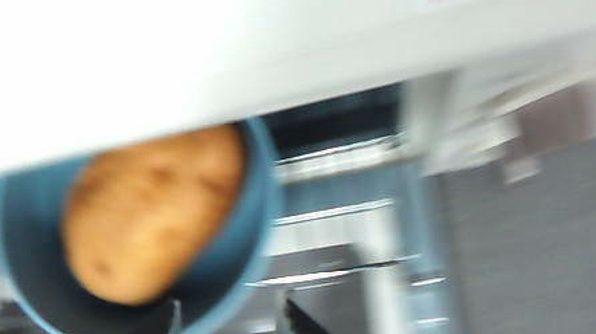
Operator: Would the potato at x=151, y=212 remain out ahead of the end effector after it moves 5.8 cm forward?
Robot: yes
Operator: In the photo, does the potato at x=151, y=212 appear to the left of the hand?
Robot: yes
